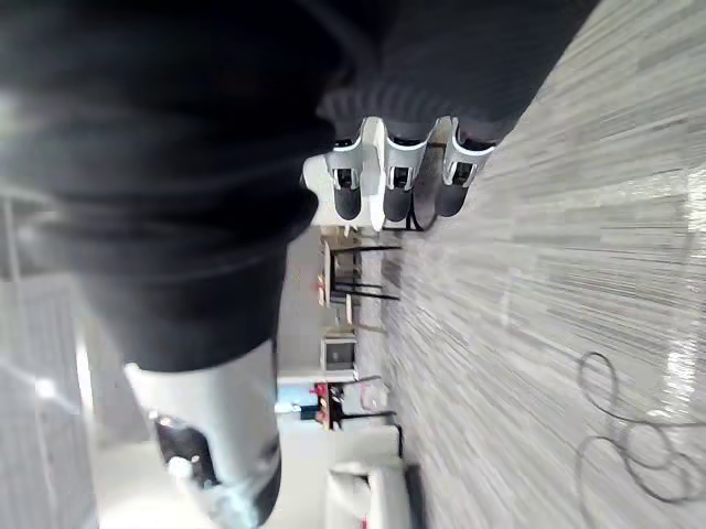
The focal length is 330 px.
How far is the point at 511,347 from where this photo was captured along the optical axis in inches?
47.61

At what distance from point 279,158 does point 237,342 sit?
43 mm

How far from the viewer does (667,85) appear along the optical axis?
0.65 meters

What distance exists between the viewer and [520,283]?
1.14 meters

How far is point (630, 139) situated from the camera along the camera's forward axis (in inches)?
28.81

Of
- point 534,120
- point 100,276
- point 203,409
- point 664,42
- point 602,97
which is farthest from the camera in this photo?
point 534,120

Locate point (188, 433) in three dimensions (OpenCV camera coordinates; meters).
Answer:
(-0.040, 0.040, 0.086)

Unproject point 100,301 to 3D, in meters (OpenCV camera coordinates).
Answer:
(-0.049, 0.005, 0.067)

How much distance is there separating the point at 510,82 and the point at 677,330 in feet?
2.90

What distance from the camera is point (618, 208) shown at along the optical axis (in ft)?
2.55

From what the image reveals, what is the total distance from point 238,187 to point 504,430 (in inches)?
58.93

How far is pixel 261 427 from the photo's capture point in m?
0.10

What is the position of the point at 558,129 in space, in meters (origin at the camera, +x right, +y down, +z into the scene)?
(0.601, -0.415, 0.935)

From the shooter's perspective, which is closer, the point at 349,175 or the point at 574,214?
the point at 349,175

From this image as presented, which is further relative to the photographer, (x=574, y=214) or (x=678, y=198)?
(x=574, y=214)

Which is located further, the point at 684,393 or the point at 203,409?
the point at 684,393

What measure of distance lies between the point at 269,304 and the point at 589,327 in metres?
1.05

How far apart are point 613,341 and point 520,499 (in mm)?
759

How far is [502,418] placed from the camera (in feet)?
4.23

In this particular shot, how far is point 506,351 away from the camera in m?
1.23

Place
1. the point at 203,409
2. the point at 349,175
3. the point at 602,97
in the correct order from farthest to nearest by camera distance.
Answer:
the point at 602,97 → the point at 349,175 → the point at 203,409

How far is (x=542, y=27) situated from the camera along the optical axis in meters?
0.06

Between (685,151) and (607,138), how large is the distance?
0.19 metres
